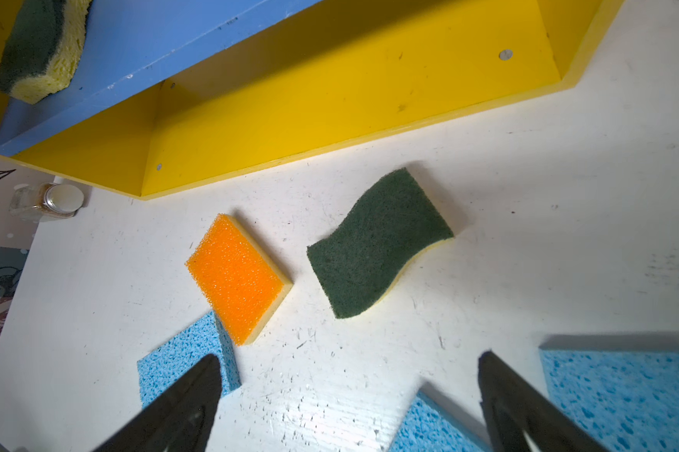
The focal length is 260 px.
If the orange-topped sponge seen at (240, 281) and the dark green wavy-edged sponge seen at (392, 224) swapped places, which way would the orange-topped sponge seen at (240, 281) have to move across the image, right or left?
right

If the green-topped sponge seen at (43, 49) were pushed sideways toward the image's nearest edge, would it go left or right?
left

If a printer prints this photo starting from its top edge, which of the orange-topped sponge seen at (240, 281) or the green-topped sponge seen at (43, 49) gets printed first?
the green-topped sponge

If I tell someone standing where the camera is to look left of the green-topped sponge seen at (43, 49) to find the dark green wavy-edged sponge seen at (392, 224), is that correct advice?
no

To slide the blue board seen at (153, 30) away from the centre of the photo, which side of it should you push on, right or left?
right

If the gripper shifted slightly right, as seen from its camera, would its distance to the orange-topped sponge seen at (240, 281) become larger or smaller?
larger

